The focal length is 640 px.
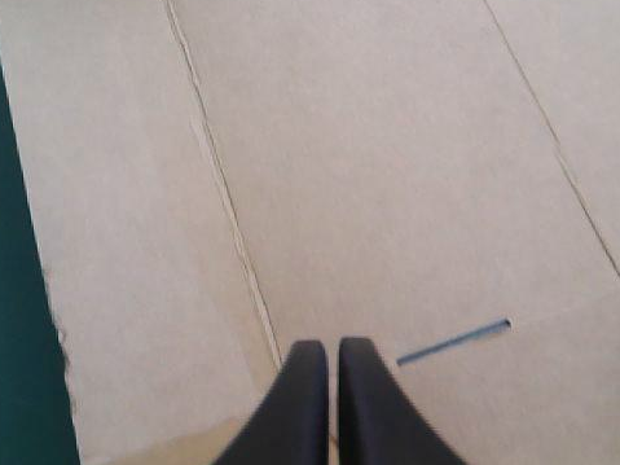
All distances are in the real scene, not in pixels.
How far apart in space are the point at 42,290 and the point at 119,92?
0.117 meters

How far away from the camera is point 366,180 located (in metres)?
0.345

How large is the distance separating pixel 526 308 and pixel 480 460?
0.075m

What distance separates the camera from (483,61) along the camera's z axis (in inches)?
13.76

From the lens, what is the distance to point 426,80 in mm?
353

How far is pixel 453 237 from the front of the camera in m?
0.330

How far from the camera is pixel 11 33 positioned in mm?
356

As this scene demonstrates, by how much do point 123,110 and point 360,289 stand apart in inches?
6.39

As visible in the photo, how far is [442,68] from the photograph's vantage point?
0.353 m

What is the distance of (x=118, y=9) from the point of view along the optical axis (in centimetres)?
38.2

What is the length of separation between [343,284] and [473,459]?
10.4 centimetres

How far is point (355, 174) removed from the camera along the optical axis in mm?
347

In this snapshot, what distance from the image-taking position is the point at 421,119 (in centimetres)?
34.8

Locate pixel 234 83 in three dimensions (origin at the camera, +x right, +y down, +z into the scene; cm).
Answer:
(-4.4, -8.7, 37.2)

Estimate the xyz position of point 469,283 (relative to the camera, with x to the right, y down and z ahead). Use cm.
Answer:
(8.1, 2.6, 32.4)

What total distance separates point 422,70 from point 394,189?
7.1cm

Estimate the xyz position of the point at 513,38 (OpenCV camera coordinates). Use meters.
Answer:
(0.112, -0.107, 0.350)
